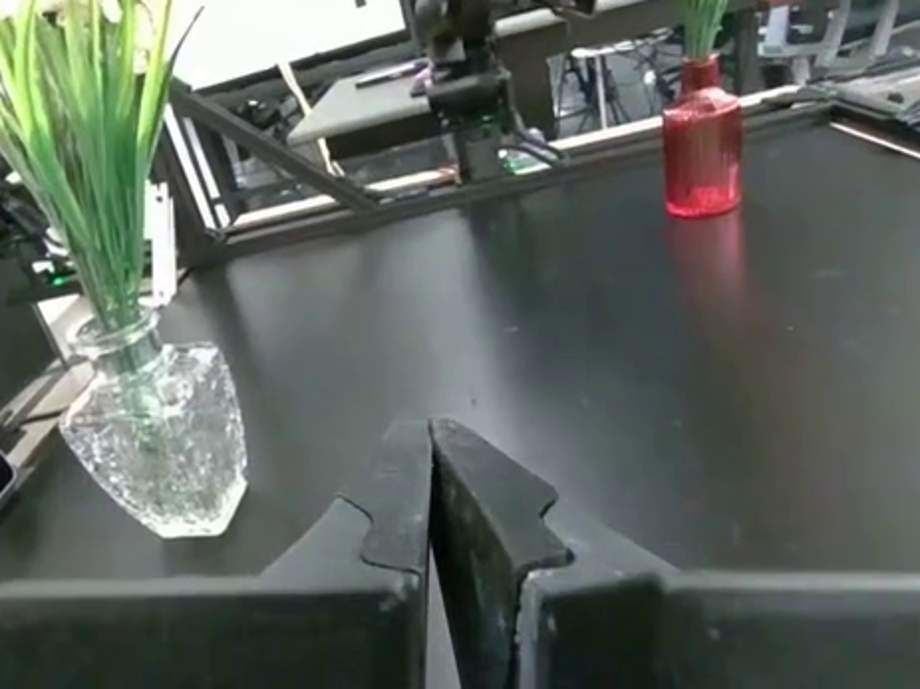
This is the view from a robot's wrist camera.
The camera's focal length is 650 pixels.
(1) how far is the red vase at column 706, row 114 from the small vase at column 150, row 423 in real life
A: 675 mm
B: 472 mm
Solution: B
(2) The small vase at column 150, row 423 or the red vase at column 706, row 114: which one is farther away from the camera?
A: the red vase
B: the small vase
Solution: A
